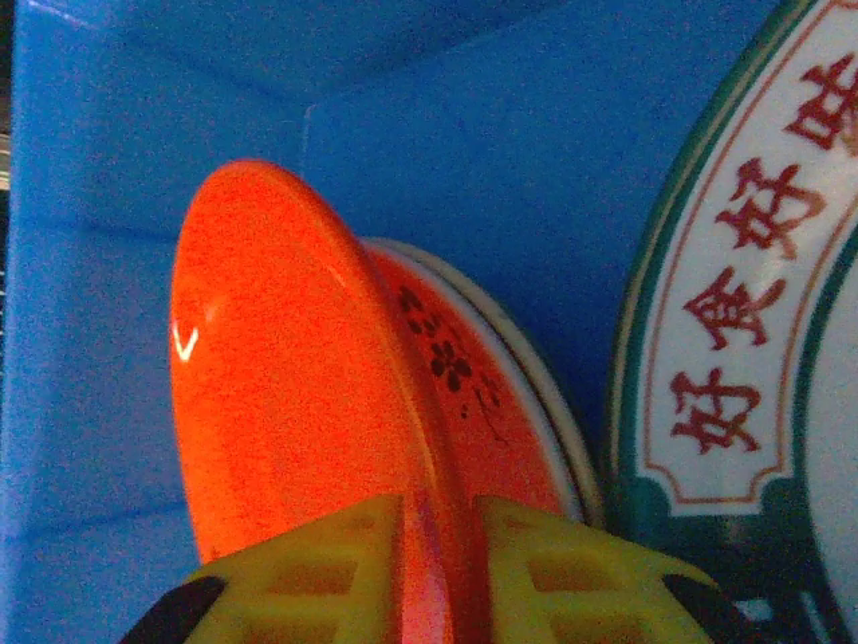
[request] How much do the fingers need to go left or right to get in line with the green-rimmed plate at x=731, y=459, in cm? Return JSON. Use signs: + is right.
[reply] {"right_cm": 4}
